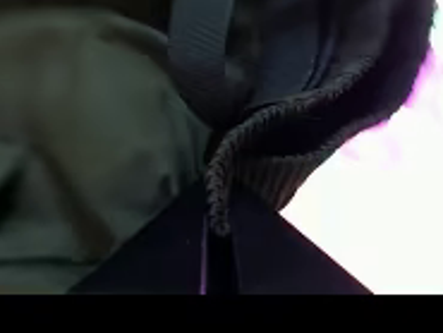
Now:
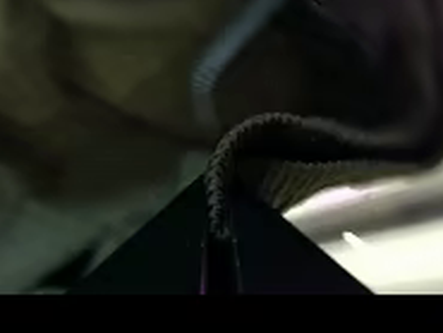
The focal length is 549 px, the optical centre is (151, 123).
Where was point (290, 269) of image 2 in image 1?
on the gripper
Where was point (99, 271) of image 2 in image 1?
on the gripper
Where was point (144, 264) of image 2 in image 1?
on the gripper
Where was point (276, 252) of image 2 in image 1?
on the gripper
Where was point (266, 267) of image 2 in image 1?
on the gripper
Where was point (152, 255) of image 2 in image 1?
on the gripper
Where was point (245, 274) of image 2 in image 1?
on the gripper
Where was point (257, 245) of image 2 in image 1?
on the gripper
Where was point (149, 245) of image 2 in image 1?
on the gripper
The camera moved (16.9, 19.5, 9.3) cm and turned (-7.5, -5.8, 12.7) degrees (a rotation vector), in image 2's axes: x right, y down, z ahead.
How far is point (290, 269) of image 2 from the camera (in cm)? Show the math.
Same point in image 1: it moves with the camera, so can't triangulate
Depth ≈ 10.6 cm
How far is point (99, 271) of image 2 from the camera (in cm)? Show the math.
Same point in image 1: it moves with the camera, so can't triangulate
Depth ≈ 10.6 cm
